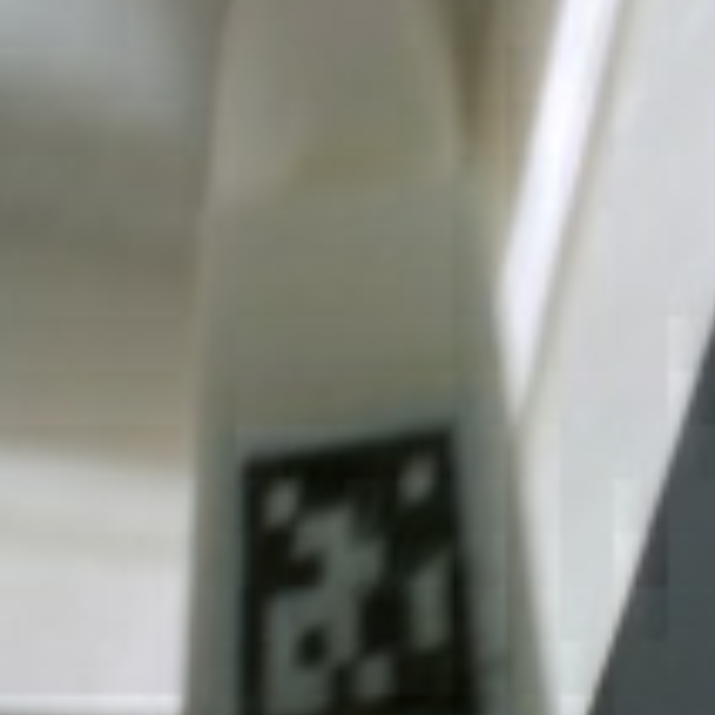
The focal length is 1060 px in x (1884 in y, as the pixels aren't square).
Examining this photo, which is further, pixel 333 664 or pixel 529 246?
pixel 529 246

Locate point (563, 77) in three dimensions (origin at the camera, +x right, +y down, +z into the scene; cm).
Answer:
(2.4, -1.8, 12.2)

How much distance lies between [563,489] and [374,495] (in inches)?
2.25

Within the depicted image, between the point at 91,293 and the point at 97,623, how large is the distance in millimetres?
27

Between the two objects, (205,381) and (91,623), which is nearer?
(205,381)

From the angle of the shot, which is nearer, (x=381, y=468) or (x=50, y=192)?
(x=381, y=468)

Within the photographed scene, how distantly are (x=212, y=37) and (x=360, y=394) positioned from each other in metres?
0.057

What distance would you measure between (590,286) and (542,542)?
0.087 feet

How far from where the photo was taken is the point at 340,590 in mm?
92

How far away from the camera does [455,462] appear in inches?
3.82

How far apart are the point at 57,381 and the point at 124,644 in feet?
0.078

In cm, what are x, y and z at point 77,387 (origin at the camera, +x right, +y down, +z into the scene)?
(-3.8, 0.2, 14.7)

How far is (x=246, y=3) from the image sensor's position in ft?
0.465

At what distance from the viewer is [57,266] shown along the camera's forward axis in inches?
6.16

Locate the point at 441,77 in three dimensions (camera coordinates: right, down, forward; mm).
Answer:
(11, -20, 134)

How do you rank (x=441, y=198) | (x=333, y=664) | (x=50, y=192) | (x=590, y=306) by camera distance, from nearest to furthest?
(x=333, y=664)
(x=441, y=198)
(x=590, y=306)
(x=50, y=192)

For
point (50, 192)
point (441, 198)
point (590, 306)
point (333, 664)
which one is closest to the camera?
point (333, 664)

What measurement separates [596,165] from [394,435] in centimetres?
4.1

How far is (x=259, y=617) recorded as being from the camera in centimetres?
9.1

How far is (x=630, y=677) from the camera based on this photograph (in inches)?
8.22

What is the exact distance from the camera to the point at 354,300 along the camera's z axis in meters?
0.108

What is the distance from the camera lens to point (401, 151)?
4.73 inches

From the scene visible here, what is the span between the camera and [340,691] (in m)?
0.087
